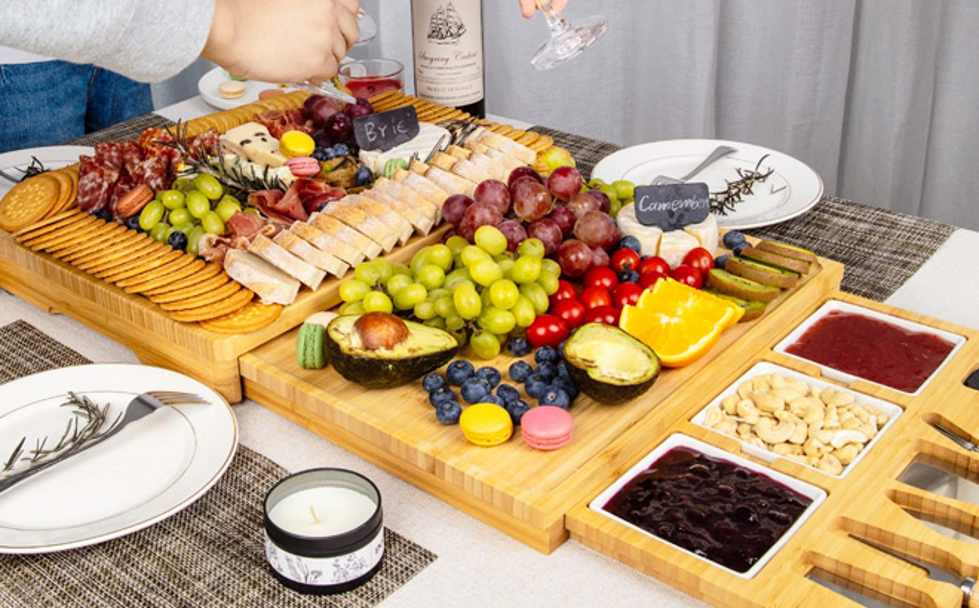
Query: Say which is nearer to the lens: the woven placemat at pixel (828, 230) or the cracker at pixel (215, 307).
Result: cracker
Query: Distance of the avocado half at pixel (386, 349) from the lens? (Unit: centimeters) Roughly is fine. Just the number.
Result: 105
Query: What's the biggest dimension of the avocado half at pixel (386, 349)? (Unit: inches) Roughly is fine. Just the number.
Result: 3
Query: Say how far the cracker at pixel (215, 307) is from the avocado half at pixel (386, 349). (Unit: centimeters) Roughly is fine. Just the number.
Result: 15
